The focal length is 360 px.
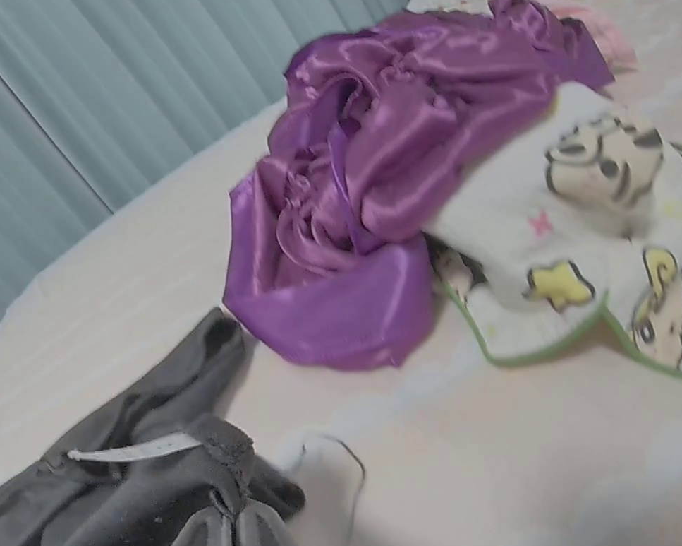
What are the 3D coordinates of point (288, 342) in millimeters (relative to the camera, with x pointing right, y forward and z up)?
(-25, 179, -34)

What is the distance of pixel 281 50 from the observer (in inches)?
51.05

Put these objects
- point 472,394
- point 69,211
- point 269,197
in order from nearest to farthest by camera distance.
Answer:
point 472,394 → point 269,197 → point 69,211

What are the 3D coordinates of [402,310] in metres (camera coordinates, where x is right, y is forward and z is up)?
(0.026, 0.158, -0.015)

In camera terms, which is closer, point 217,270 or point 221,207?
point 217,270

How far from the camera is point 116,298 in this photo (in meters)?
0.39

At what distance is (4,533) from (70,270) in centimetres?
75.9

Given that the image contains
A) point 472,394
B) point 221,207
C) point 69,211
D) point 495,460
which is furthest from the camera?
point 69,211

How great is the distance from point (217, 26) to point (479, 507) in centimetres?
152.9

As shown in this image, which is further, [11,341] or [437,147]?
[11,341]

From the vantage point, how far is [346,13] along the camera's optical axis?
4.408 ft

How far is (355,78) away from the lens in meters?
0.25

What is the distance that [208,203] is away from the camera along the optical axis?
0.50m

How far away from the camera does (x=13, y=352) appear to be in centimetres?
44.7

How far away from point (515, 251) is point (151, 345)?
0.831 ft

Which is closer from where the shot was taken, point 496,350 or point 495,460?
point 495,460

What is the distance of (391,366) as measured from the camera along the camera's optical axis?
0.16 m

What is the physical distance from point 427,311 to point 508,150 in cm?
7.0

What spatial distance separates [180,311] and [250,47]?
1326 millimetres

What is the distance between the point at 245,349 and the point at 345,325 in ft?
0.23

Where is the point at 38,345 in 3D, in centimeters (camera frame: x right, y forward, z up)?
(-43.0, 39.8, -9.8)

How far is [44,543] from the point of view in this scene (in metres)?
0.11

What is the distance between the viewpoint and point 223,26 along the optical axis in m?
1.19
